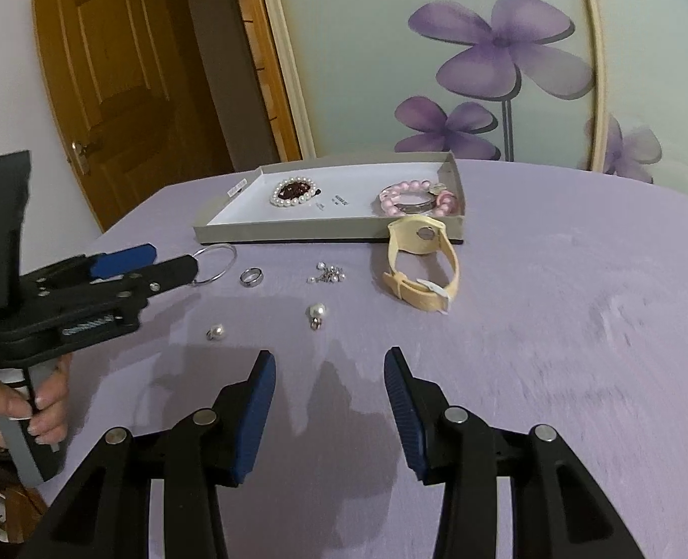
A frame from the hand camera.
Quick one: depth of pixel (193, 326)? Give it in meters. Around 0.238 m.
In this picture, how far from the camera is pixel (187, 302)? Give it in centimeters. Around 26.4 cm.
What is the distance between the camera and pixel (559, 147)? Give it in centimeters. Around 61.3 cm.
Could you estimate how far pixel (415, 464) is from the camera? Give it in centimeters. Around 6.9 cm.
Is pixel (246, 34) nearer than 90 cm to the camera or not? Nope.
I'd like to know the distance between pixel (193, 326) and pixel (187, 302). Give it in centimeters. Around 3.8 cm.
